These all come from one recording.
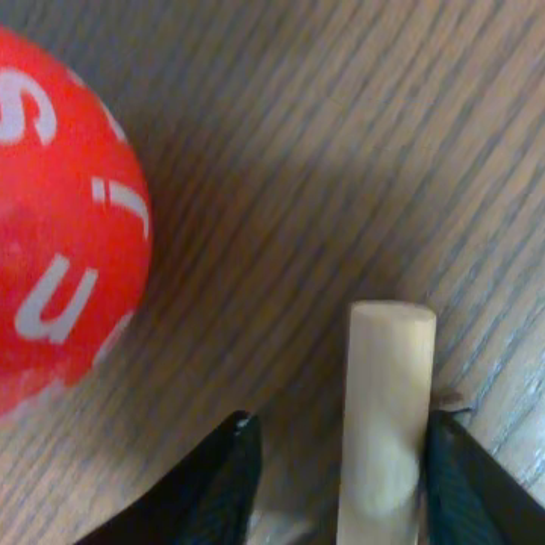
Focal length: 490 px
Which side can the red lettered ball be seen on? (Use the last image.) left
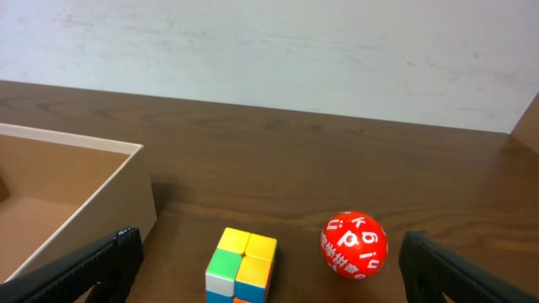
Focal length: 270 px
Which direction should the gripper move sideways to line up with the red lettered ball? right
